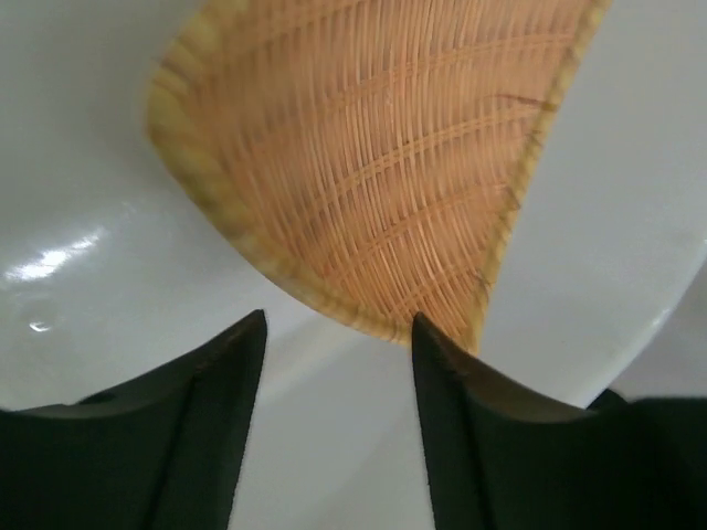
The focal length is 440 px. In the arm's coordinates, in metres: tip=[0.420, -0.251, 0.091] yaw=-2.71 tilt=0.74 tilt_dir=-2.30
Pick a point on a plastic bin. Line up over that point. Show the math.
Plastic bin: pixel (88, 221)
Spot straight below the gripper: (284, 274)
Error right in the picture: about -0.056 m
Error up in the picture: about 0.030 m
Picture right, in the arm's axes = (cos(yaw), sin(yaw)) = (cos(-2.71), sin(-2.71)) = (-0.908, -0.418)
Picture up, in the arm's axes = (-sin(yaw), cos(yaw)) = (0.418, -0.908)
Move = error right * picture right + error up * picture up = -0.056 * (-0.908, -0.418) + 0.030 * (0.418, -0.908) = (0.063, -0.004) m
New position = tip + move = (0.420, -0.251) + (0.063, -0.004) = (0.483, -0.255) m
Length of the move = sqrt(0.063^2 + (-0.004)^2) = 0.063 m
Lined up already (within 0.02 m)? 0.063 >= 0.02, so no
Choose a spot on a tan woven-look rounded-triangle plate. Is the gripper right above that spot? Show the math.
Tan woven-look rounded-triangle plate: pixel (376, 166)
Spot straight below the gripper: (284, 274)
Error right in the picture: about 0.063 m
Error up in the picture: about 0.023 m
Picture right, in the arm's axes = (cos(yaw), sin(yaw)) = (cos(-2.71), sin(-2.71)) = (-0.908, -0.418)
Picture up, in the arm's axes = (-sin(yaw), cos(yaw)) = (0.418, -0.908)
Move = error right * picture right + error up * picture up = 0.063 * (-0.908, -0.418) + 0.023 * (0.418, -0.908) = (-0.048, -0.047) m
New position = tip + move = (0.420, -0.251) + (-0.048, -0.047) = (0.372, -0.298) m
Length of the move = sqrt((-0.048)^2 + (-0.047)^2) = 0.067 m
Lined up (within 0.02 m)? 0.067 >= 0.02, so no
